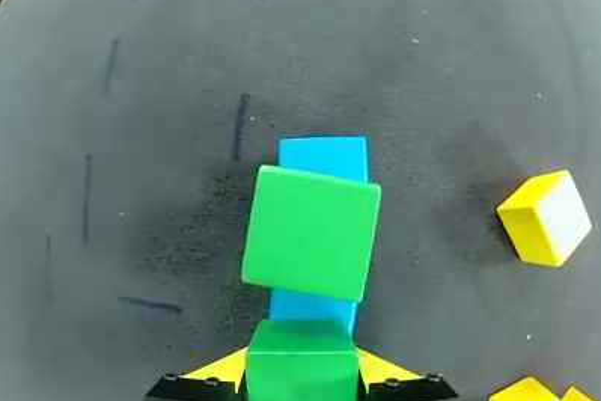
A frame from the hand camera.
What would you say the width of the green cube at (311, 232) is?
2.9 cm

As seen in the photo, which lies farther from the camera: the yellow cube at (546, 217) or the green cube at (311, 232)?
the yellow cube

